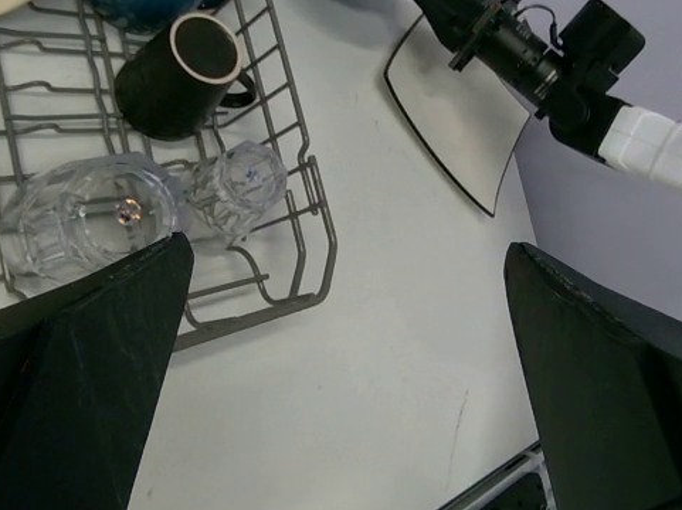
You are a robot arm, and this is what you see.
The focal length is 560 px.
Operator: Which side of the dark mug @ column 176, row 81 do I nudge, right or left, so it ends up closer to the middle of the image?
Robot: left
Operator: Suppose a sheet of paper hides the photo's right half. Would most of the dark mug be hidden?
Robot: no
